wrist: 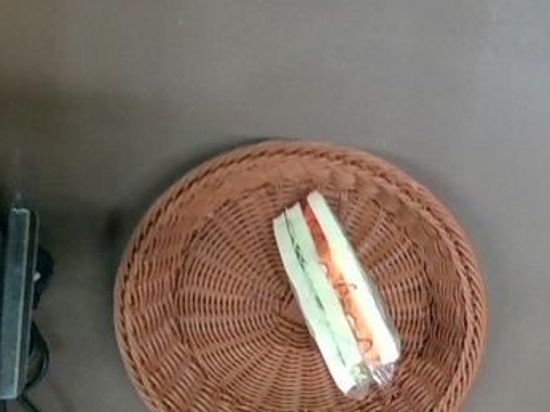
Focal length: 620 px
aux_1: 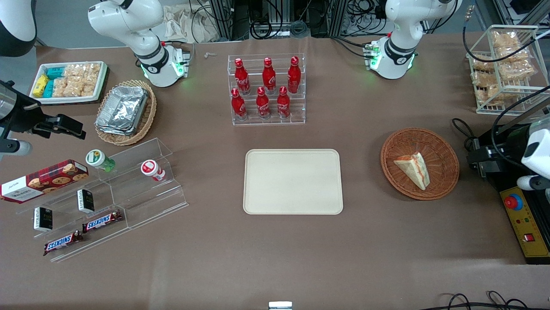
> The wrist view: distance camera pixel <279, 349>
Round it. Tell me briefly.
Depth: 0.54 metres.
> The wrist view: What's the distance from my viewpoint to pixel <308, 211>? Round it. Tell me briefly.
Roughly 0.48 metres from the viewpoint.
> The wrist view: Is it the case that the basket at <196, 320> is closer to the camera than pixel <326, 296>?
No
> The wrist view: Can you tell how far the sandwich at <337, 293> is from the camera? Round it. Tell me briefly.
Estimated at 0.44 metres.
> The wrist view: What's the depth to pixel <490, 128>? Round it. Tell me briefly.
Approximately 0.49 metres.
